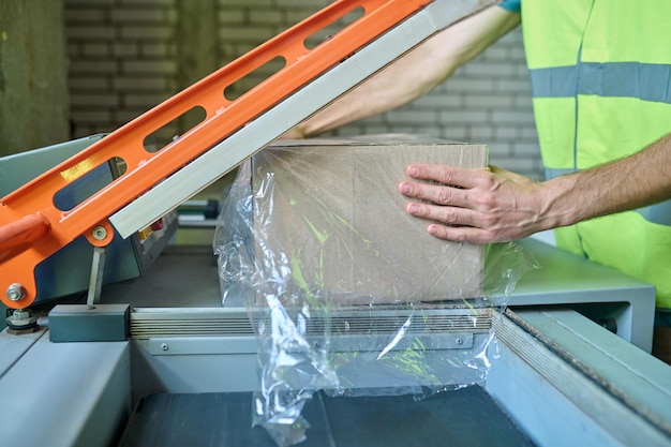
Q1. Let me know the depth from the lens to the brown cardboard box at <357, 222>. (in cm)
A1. Close to 114.9 centimetres.

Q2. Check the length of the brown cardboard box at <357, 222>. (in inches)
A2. 11.4 inches end to end.

